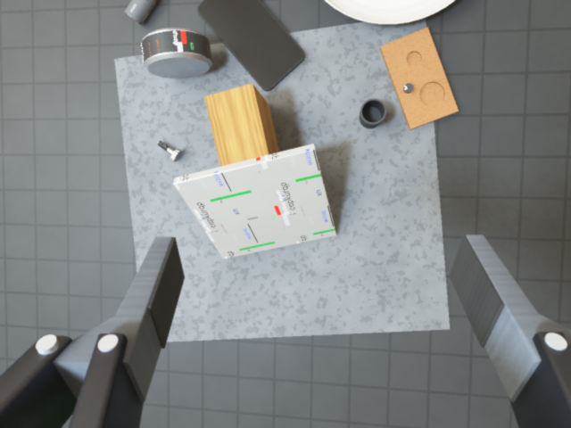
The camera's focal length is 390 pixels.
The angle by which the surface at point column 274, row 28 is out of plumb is 90 degrees.
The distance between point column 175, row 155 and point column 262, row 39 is 7.6 inches.
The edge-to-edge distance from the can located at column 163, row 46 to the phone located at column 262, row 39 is 0.8 inches.
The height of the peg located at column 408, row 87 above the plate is 0.3 inches.
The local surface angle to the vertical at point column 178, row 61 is 0 degrees.
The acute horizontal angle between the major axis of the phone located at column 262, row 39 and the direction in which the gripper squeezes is 50 degrees.
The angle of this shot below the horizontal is 82 degrees.
